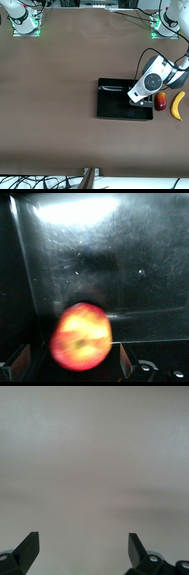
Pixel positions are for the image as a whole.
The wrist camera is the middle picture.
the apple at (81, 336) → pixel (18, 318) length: 8cm
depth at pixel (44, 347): 23cm
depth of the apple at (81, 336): 17cm
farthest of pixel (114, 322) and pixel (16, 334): Pixel (114, 322)
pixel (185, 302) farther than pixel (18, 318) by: 4cm
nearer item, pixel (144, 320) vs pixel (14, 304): Pixel (14, 304)
